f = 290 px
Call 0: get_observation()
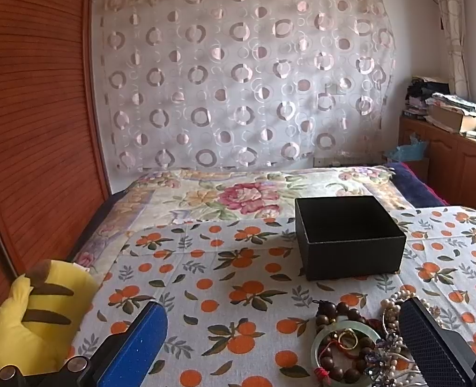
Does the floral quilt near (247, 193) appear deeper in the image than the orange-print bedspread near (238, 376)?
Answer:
Yes
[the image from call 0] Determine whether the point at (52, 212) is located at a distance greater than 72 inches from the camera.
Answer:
No
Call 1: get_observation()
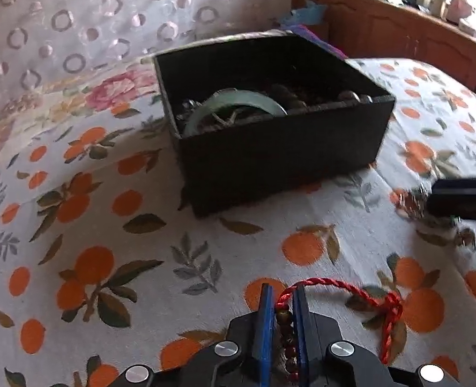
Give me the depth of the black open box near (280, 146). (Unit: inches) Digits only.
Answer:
5.7
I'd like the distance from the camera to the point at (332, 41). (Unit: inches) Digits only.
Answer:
64.9
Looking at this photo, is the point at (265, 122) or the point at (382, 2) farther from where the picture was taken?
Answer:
point at (382, 2)
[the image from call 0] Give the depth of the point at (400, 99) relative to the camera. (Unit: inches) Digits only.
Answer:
79.8
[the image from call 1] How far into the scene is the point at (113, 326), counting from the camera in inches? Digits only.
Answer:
4.8
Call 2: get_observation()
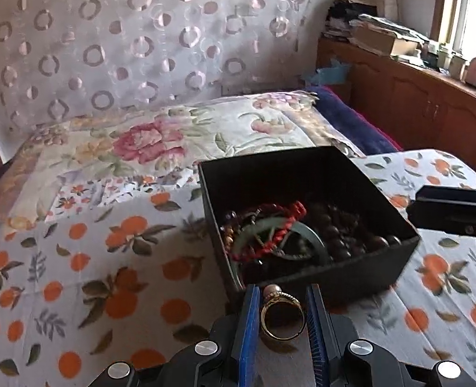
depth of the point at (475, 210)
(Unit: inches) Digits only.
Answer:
4.4
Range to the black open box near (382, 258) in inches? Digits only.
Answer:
6.2
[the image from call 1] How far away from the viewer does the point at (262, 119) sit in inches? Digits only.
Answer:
5.0
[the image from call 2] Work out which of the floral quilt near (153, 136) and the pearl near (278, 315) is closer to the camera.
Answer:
pearl
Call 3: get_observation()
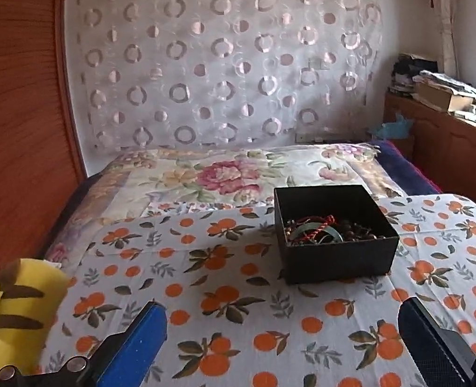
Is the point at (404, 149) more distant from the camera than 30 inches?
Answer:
Yes
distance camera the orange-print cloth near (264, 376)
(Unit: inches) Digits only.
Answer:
8.3
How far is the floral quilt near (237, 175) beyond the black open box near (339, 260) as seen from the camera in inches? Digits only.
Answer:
36.7
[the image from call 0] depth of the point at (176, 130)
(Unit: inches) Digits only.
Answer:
85.6
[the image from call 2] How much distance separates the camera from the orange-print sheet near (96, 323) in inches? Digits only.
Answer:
7.1
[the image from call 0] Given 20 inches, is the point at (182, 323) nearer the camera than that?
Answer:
Yes
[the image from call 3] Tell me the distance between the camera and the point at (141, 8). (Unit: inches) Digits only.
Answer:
66.4
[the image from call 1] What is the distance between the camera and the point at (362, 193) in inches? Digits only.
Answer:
6.7
